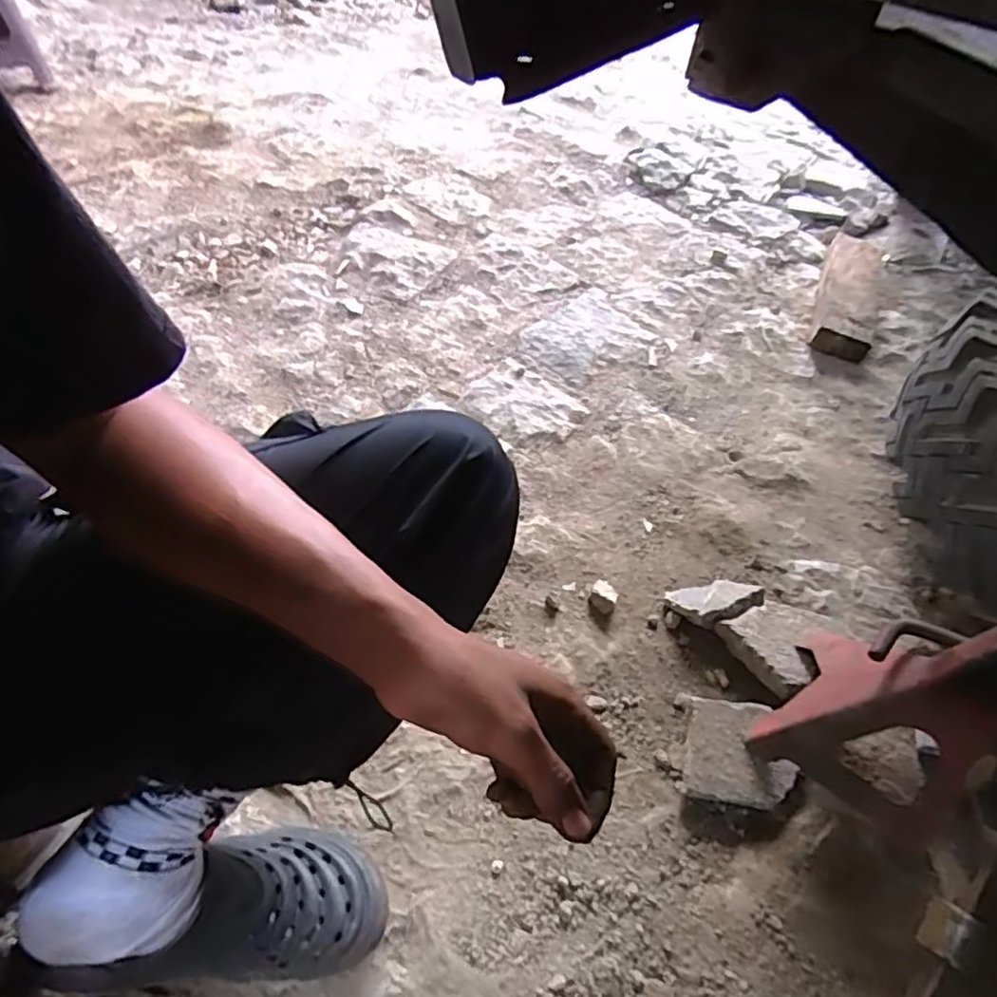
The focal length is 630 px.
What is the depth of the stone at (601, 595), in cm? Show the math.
Edge pixels: (590, 588), (615, 609)
Physical size ≈ 4.0 cm
Apparent size = sqrt((615 - 590)^2 + (609 - 588)^2) = 33 px
Depth = focal length * physical size / apparent size = 630 * 4.0 / 33 = 76.4 cm
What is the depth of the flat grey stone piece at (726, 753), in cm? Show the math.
Edge pixels: (682, 768), (799, 768)
Physical size ≈ 12.0 cm
Apparent size = 799 - 682 = 117 px
Depth = focal length * physical size / apparent size = 630 * 12.0 / 117 = 64.6 cm
